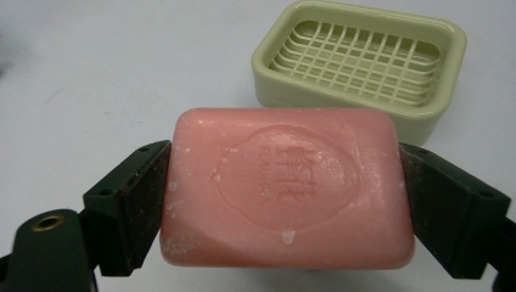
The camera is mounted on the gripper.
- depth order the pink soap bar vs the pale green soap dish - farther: The pale green soap dish.
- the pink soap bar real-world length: 7.3 centimetres.
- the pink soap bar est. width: 4.9 centimetres.
